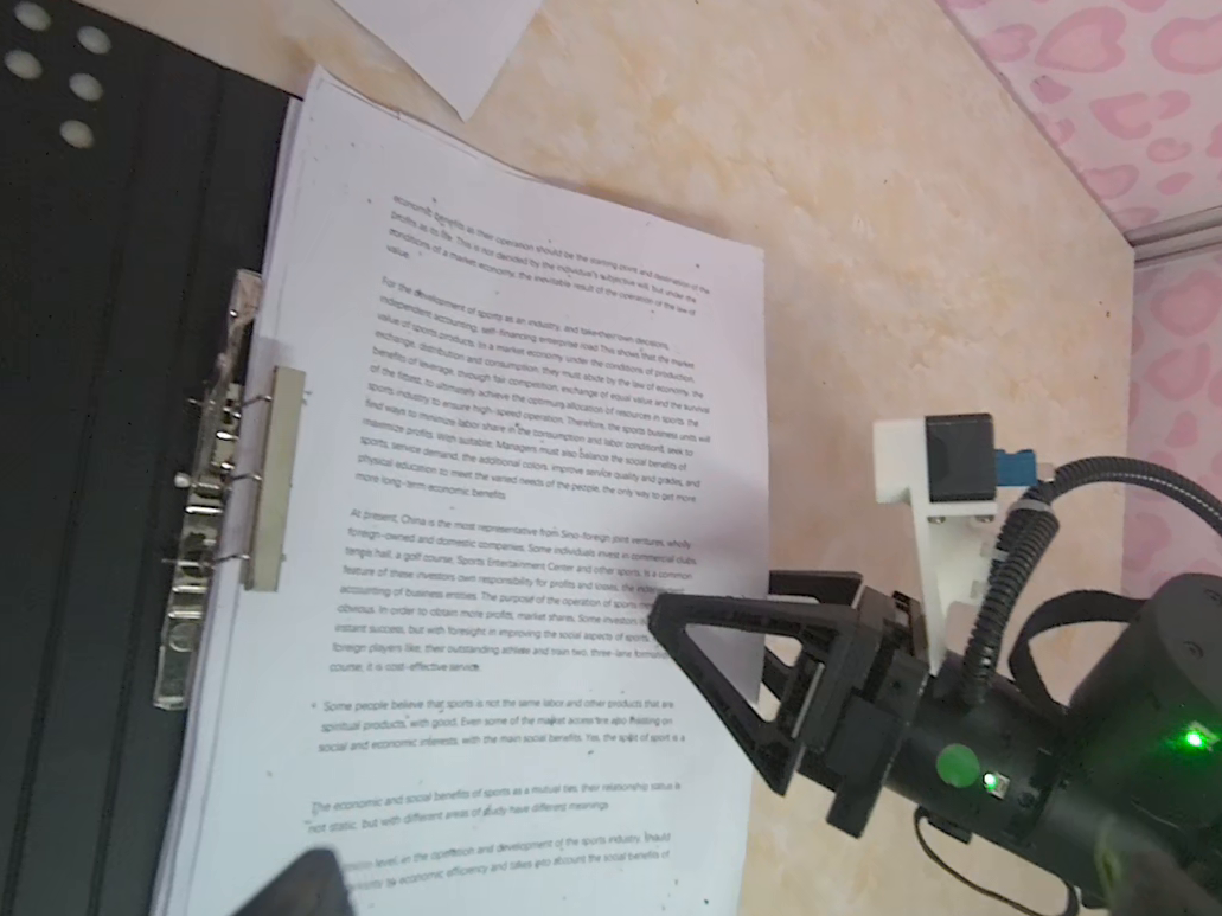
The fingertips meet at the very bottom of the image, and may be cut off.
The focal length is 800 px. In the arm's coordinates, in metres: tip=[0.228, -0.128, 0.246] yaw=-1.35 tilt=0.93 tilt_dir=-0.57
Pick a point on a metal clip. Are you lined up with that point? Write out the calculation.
Metal clip: pixel (243, 471)
Going straight down, the gripper lands at: (217, 686)
Offset right in the image ≈ 0.001 m
Offset up in the image ≈ 0.064 m
Image right, in the arm's axes = (cos(yaw), sin(yaw)) = (cos(-1.35), sin(-1.35)) = (0.219, -0.976)
Image up, in the arm's axes = (-sin(yaw), cos(yaw)) = (0.976, 0.219)
Move = offset right · image right + offset up · image up = 0.001 · (0.219, -0.976) + 0.064 · (0.976, 0.219) = (0.063, 0.013) m
Goal = tip + move = (0.228, -0.128) + (0.063, 0.013) = (0.291, -0.115) m
Length of the move = √(0.063² + 0.013²) = 0.064 m
Lined up (within 0.02 m)? 0.064 ≥ 0.02, so no
